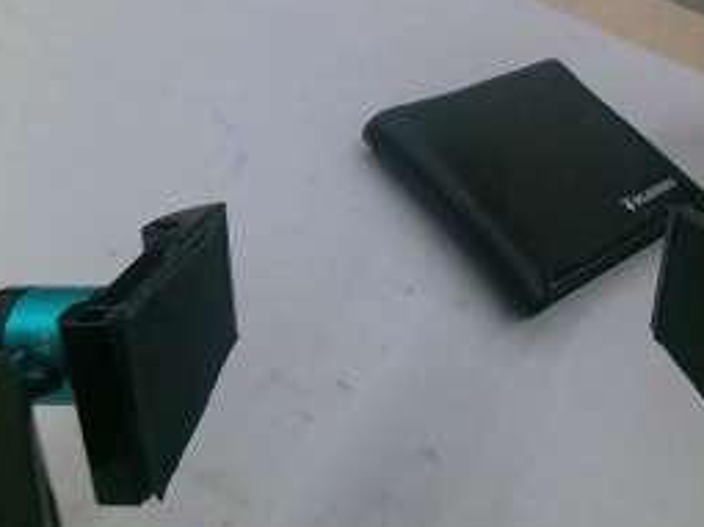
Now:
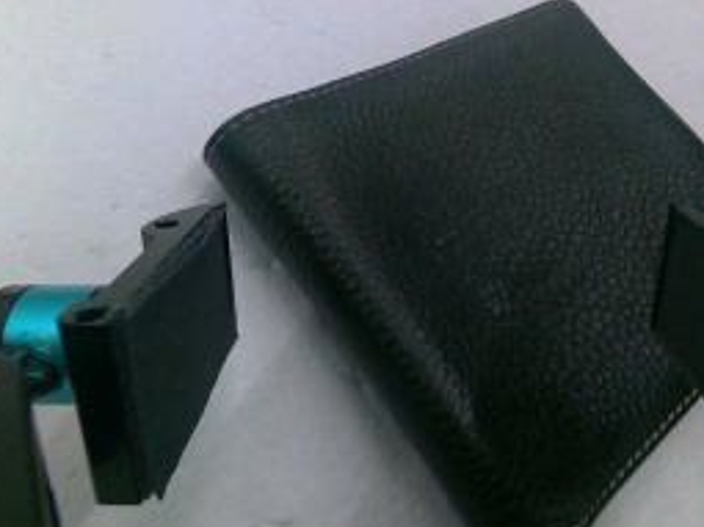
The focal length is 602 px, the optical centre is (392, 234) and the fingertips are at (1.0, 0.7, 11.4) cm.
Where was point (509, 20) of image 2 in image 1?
[520, 70]
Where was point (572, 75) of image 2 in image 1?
[558, 98]
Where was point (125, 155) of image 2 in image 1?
[320, 137]
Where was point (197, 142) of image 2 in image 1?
[355, 132]
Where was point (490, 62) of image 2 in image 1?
[510, 91]
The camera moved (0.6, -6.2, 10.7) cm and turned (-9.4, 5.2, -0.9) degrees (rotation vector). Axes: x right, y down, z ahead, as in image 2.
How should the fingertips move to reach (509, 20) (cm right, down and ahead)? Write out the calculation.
Match in image 1: (520, 70)
Lens distortion: small
Corrected for the turn = (520, 70) rotated by (9.4, -5.2, 0.9) degrees = (473, -37)
Parallax in y = -37 - 20 = -57 px
Pixels from centre = -37 - 234 = -271 px
Depth = (focal length * move down - pixels from centre * move ahead) / parallax = (602 * (-6.2) - (-271) * 10.7) / (-57) = (-3732.4 - (-2899.7)) / (-57) = -832.7 / (-57) = 14.6 cm
Right of the camera = (x - centre x) * depth / focal length = (509 - 392) * 14.6 / 602 = 2.8 cm
Down from the camera = (y - centre y) * depth / focal length = (20 - 234) * 14.6 / 602 = -5.2 cm
Offset = (right, down, depth) - fingertips = (2.8, -5.2, 14.6) - (1.0, 0.7, 11.4) = (1.8, -5.9, 3.2) cm
Is that point where the fingertips would close? no
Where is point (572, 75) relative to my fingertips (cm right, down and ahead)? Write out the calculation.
Match in image 1: (558, 98)
Lens distortion: small
Corrected for the turn = (558, 98) rotated by (9.4, -5.2, 0.9) degrees = (510, -4)
Parallax in y = -4 - 75 = -79 px
Pixels from centre = -4 - 234 = -238 px
Depth = (focal length * move down - pixels from centre * move ahead) / parallax = (602 * (-6.2) - (-238) * 10.7) / (-79) = (-3732.4 - (-2546.6)) / (-79) = -1185.8 / (-79) = 15.0 cm
Right of the camera = (x - centre x) * depth / focal length = (572 - 392) * 15.0 / 602 = 4.5 cm
Down from the camera = (y - centre y) * depth / focal length = (75 - 234) * 15.0 / 602 = -4.0 cm
Offset = (right, down, depth) - fingertips = (4.5, -4.0, 15.0) - (1.0, 0.7, 11.4) = (3.5, -4.7, 3.6) cm
Is that point where the fingertips would close? no
